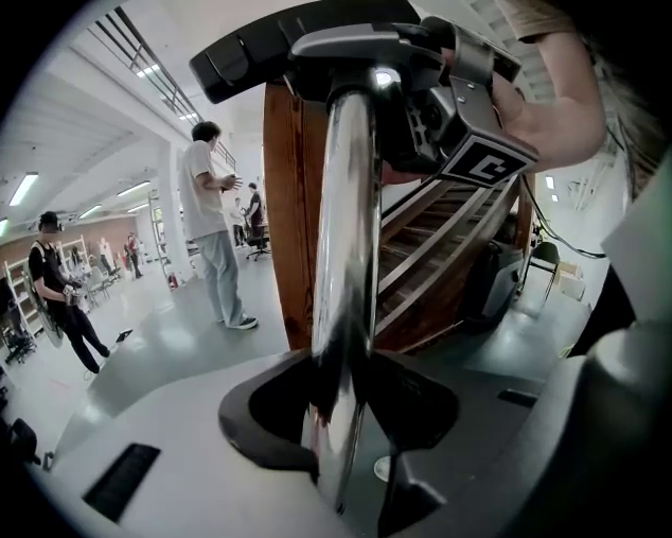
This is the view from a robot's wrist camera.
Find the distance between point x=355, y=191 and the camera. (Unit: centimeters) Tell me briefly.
The depth is 7.8 centimeters.
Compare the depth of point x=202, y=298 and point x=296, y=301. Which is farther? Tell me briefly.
point x=202, y=298
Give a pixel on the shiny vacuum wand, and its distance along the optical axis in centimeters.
x=343, y=230, 7.8 centimeters
